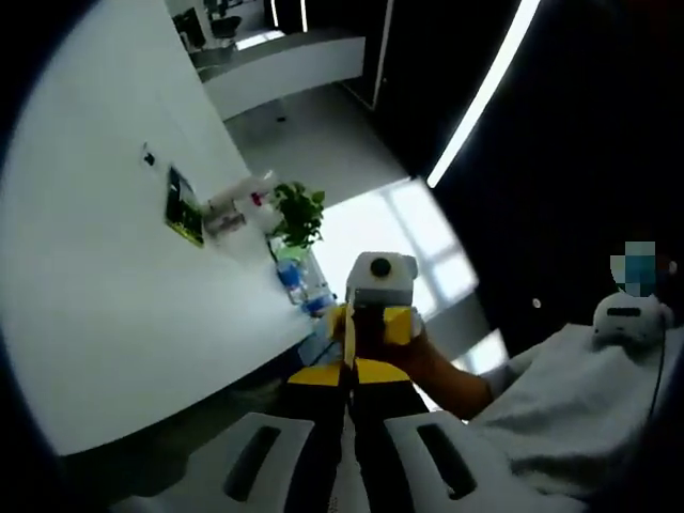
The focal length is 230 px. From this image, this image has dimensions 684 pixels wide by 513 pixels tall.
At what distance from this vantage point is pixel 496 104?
5.005 feet

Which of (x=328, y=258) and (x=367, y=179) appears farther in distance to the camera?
(x=367, y=179)

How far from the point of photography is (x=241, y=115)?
9.520 ft

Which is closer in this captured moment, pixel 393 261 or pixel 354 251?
pixel 393 261

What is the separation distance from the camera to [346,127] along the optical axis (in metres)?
2.998

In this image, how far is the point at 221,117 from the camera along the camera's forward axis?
86.77 inches

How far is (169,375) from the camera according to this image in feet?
0.511

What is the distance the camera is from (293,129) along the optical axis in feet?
9.530

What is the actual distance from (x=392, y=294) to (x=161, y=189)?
38.5cm

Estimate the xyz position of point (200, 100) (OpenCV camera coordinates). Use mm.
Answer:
(-567, -605, 586)

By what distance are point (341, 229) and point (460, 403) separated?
241.7 cm

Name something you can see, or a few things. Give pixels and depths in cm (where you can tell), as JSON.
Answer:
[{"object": "green leafy potted plant", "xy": [296, 214], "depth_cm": 112.8}, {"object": "white wall panel", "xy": [96, 278]}]

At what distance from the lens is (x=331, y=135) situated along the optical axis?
2.936 metres

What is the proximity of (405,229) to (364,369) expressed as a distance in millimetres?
2751

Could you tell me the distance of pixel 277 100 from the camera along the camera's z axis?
303.2cm

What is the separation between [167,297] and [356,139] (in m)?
3.268

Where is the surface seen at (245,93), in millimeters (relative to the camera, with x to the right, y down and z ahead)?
(-1238, -2003, 2049)

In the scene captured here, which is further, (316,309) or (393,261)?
(316,309)
